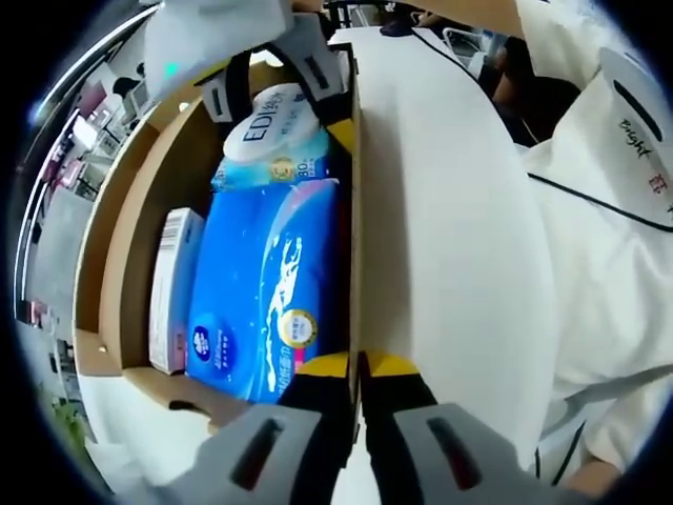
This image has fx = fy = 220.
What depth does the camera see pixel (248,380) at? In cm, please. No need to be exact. 9 centimetres
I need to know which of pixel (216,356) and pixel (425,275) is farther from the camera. pixel (425,275)
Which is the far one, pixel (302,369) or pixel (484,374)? pixel (484,374)
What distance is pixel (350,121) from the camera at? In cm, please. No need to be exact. 14 centimetres
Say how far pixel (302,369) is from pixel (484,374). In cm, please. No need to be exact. 14 centimetres
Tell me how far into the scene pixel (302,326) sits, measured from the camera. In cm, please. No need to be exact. 10 centimetres
